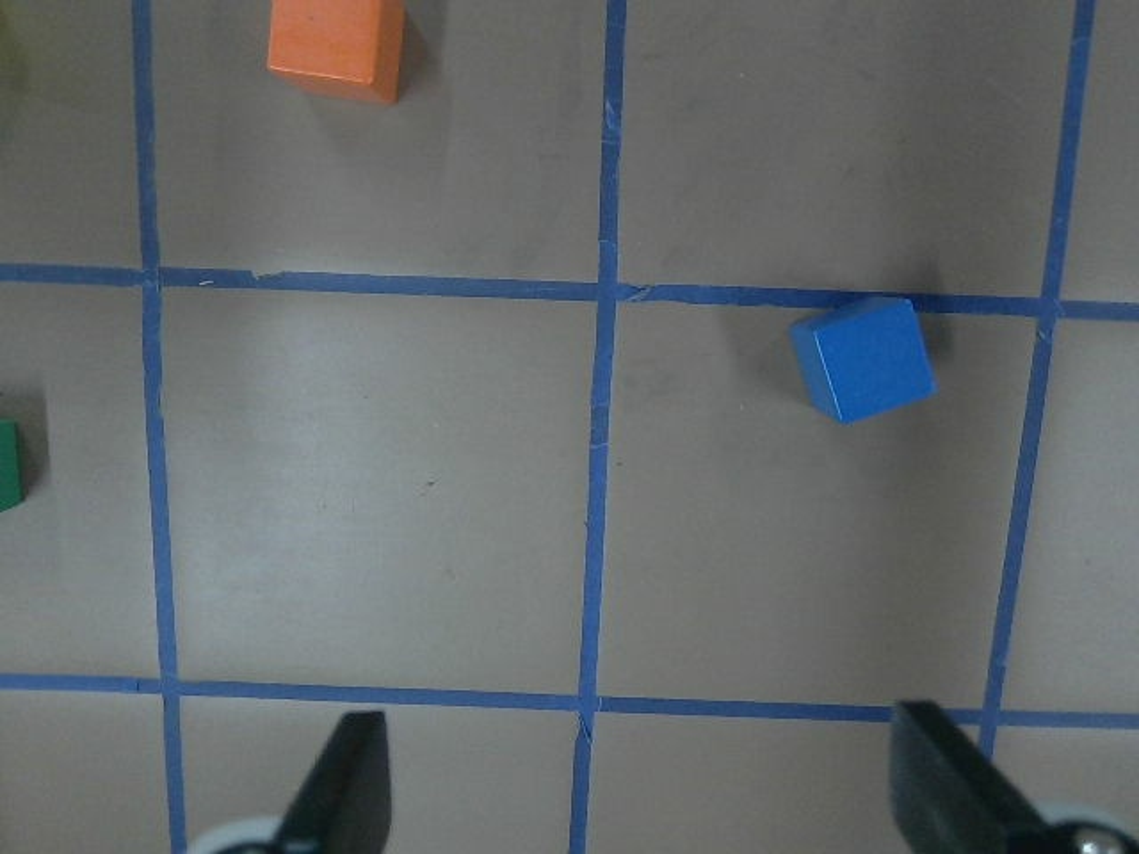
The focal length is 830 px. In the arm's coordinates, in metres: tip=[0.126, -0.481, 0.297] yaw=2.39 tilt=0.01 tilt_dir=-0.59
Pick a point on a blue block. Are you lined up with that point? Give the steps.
Blue block: at (864, 363)
Going straight down, the gripper lands at: (600, 470)
Offset right in the picture ≈ 0.127 m
Offset up in the picture ≈ 0.057 m
Picture right, in the arm's axes = (cos(yaw), sin(yaw)) = (cos(2.39), sin(2.39)) = (-0.731, 0.683)
Picture up, in the arm's axes = (-sin(yaw), cos(yaw)) = (-0.683, -0.731)
Move = offset right · picture right + offset up · picture up = 0.127 · (-0.731, 0.683) + 0.057 · (-0.683, -0.731) = (-0.132, 0.045) m
New position = tip + move = (0.126, -0.481) + (-0.132, 0.045) = (-0.006, -0.436) m
Distance to move = √((-0.132)² + 0.045²) = 0.139 m
Lined up (within 0.02 m)? 0.139 ≥ 0.02, so no
